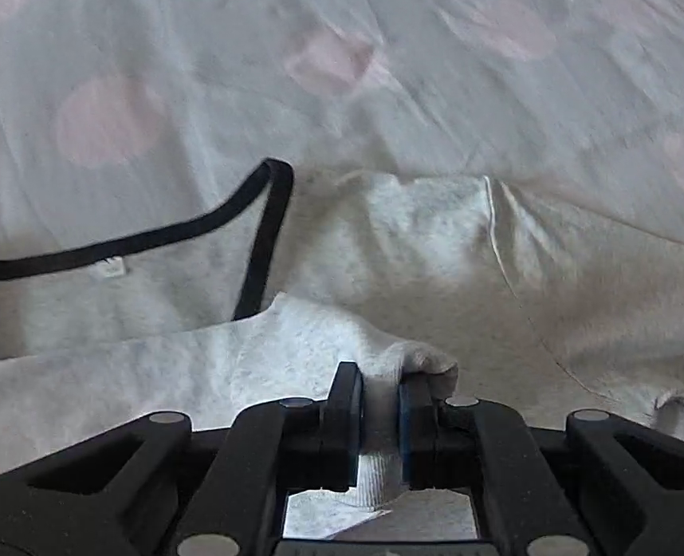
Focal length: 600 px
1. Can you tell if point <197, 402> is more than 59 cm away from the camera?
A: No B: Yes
A: No
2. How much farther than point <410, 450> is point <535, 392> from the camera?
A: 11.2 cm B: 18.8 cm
B: 18.8 cm
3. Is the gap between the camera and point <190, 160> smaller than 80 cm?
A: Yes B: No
A: Yes
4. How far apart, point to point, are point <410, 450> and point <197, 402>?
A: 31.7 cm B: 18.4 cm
B: 18.4 cm
